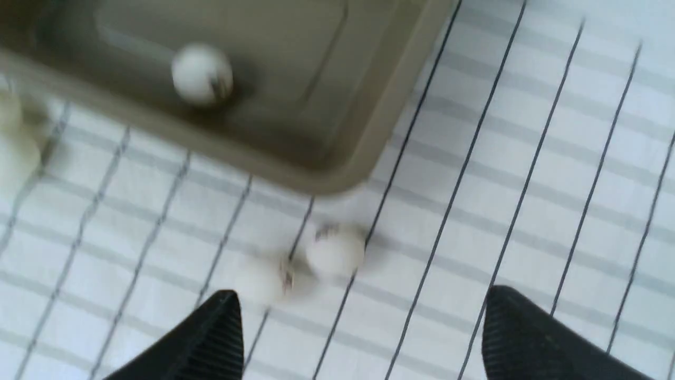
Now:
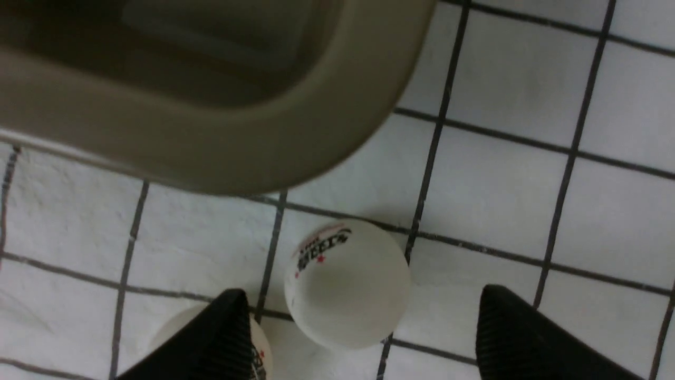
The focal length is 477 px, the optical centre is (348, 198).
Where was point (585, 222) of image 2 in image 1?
[450, 242]
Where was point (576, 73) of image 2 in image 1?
[454, 173]
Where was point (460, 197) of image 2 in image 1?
[393, 220]
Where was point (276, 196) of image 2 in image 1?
[307, 206]
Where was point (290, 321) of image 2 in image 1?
[306, 263]
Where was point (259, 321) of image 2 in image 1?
[290, 261]
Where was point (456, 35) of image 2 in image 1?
[402, 147]
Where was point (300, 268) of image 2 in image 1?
[317, 236]
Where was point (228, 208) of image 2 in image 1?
[284, 208]
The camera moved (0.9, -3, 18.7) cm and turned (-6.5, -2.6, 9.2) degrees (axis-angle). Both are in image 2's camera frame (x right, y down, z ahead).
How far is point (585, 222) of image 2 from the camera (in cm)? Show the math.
Match in image 1: (450, 242)
Lens distortion: small
Without the rotation = (450, 242) rotated by (6.5, 2.6, -9.2) degrees = (474, 169)
Parallax in x = 474 - 585 = -111 px
Pixels from centre = 474 - 348 = 126 px
Depth = (focal length · move right - pixels from centre · move ahead) / parallax = (477 · 0.9 - 126 · 18.7) / (-111) = (429.3 - 2356.2) / (-111) = -1926.9 / (-111) = 17.4 cm
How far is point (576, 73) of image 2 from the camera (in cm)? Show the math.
Match in image 1: (454, 173)
Lens distortion: small
Without the rotation = (454, 173) rotated by (6.5, 2.6, -9.2) degrees = (469, 99)
Parallax in x = 469 - 576 = -107 px
Pixels from centre = 469 - 348 = 121 px
Depth = (focal length · move right - pixels from centre · move ahead) / parallax = (477 · 0.9 - 121 · 18.7) / (-107) = (429.3 - 2262.7) / (-107) = -1833.4 / (-107) = 17.1 cm
